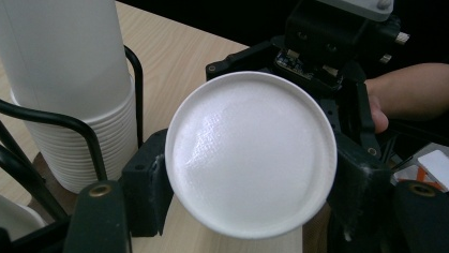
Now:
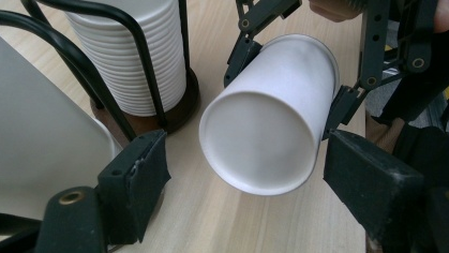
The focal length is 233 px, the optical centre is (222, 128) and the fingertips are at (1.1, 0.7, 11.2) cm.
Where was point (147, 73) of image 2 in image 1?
[94, 160]
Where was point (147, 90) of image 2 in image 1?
[92, 174]
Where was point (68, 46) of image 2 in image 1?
[10, 160]
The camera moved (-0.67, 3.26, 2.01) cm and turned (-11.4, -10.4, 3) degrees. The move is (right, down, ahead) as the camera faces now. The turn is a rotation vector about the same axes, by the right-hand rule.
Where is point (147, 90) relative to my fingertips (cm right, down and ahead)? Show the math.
In image 1: (92, 174)
Lens distortion: small
Corrected for the turn = (92, 174) rotated by (11.4, 10.4, -3) degrees = (146, 130)
Disparity in y = 130 − 90 = 40 px
Pixels from centre = 130 − 128 = 2 px
Depth = (focal length × move down − pixels from centre × move ahead) ÷ disparity = (233 × 3.26 − 2 × 2.01) ÷ 40 = (759.58 − 4.02) ÷ 40 = 755.56 ÷ 40 = 18.9 cm
Right of the camera = (x − centre x) × depth ÷ focal length = (147 − 222) × 18.9 ÷ 233 = -6.1 cm
Down from the camera = (y − centre y) × depth ÷ focal length = (90 − 128) × 18.9 ÷ 233 = -3.1 cm
From the fingertips = (right, down, depth) − fingertips = (-6.1, -3.1, 18.9) − (1.1, 0.7, 11.2) = (-7.2, -3.8, 7.7) cm
If I closed now, would that point be between the fingertips? no
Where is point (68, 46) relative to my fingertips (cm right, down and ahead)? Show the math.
In image 1: (10, 160)
Lens distortion: small
Corrected for the turn = (10, 160) rotated by (11.4, 10.4, -3) degrees = (79, 121)
Disparity in y = 121 − 46 = 75 px
Pixels from centre = 121 − 128 = -7 px
Depth = (focal length × move down − pixels from centre × move ahead) ÷ disparity = (233 × 3.26 − (-7) × 2.01) ÷ 75 = (759.58 − (-14.07)) ÷ 75 = 773.65 ÷ 75 = 10.3 cm
Right of the camera = (x − centre x) × depth ÷ focal length = (68 − 222) × 10.3 ÷ 233 = -6.8 cm
Down from the camera = (y − centre y) × depth ÷ focal length = (46 − 128) × 10.3 ÷ 233 = -3.6 cm
From the fingertips = (right, down, depth) − fingertips = (-6.8, -3.6, 10.3) − (1.1, 0.7, 11.2) = (-7.9, -4.3, -0.9) cm
If I closed now, would that point be between the fingertips? no
